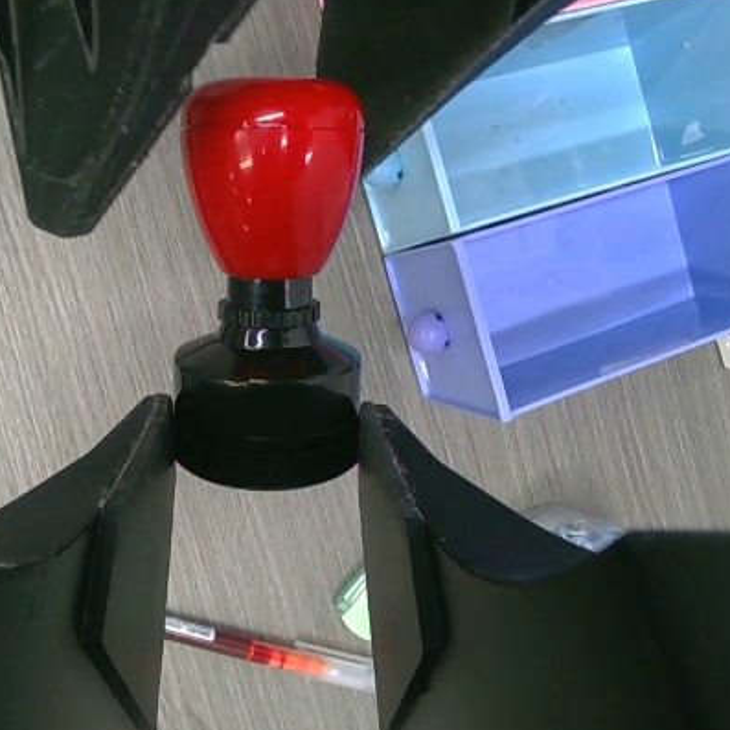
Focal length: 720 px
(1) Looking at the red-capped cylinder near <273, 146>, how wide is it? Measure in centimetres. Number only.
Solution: 3.2
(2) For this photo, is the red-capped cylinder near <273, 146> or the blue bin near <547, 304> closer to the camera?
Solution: red-capped cylinder
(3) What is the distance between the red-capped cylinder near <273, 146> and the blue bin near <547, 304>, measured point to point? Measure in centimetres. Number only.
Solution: 27.6
